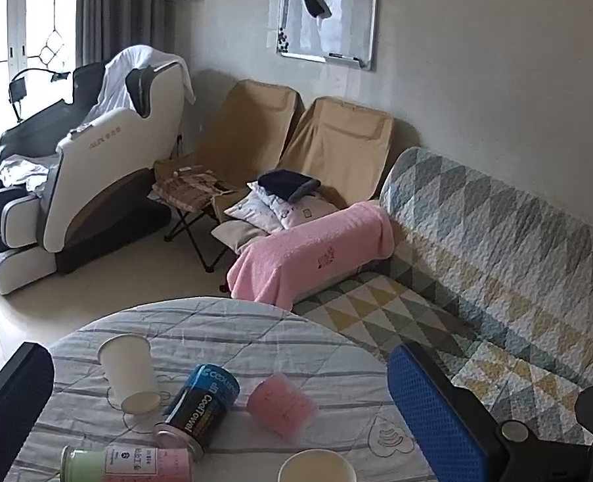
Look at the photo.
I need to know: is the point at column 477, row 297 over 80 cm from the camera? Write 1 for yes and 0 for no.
1
